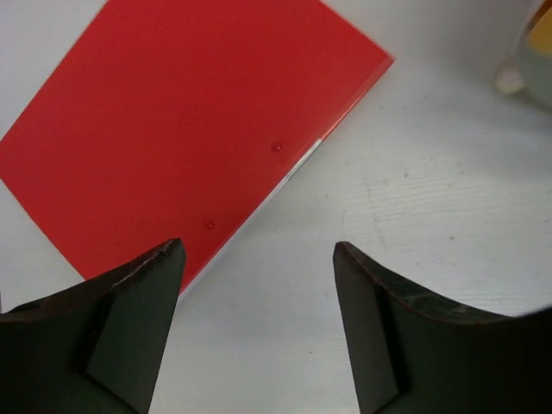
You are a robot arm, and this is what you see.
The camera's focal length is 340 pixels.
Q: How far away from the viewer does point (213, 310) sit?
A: 30.3 centimetres
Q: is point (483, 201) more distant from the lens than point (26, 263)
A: no
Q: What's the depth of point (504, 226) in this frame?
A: 26.7 centimetres
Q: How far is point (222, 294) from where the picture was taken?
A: 30.2 centimetres
